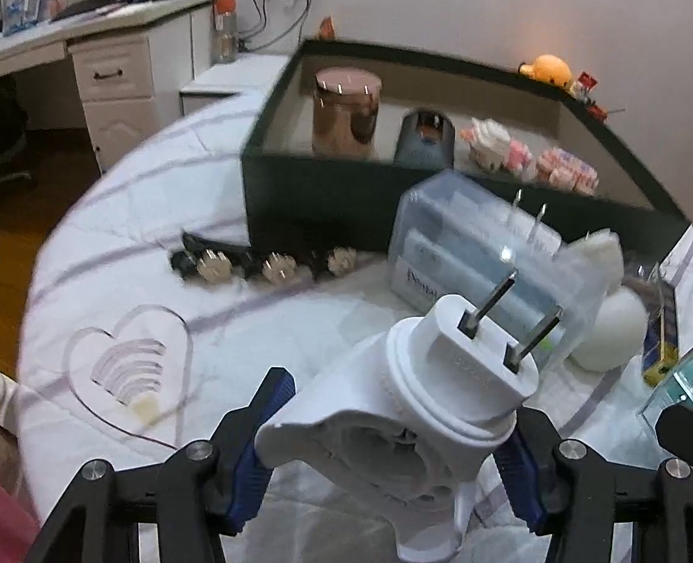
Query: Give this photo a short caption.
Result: Gripper holding a white two-prong plug
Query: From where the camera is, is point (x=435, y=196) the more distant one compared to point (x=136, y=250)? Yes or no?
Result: No
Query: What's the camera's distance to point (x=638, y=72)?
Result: 101.9 centimetres
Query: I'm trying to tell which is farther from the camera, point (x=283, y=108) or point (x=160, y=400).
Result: Point (x=283, y=108)
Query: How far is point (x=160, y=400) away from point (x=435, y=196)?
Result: 13.5 centimetres
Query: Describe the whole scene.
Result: A black gripper holds a white plastic plug adapter above a surface covered with a pale cloth that has stripes and a heart design. Behind it are a clear plastic case, a hair clip-like item with shiny decorations, and a dark-edged tray holding a copper-coloured container and other small things. A white desk with drawers stands in the background.
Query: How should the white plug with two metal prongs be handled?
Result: Hold it by its plastic body and avoid bending the prongs.
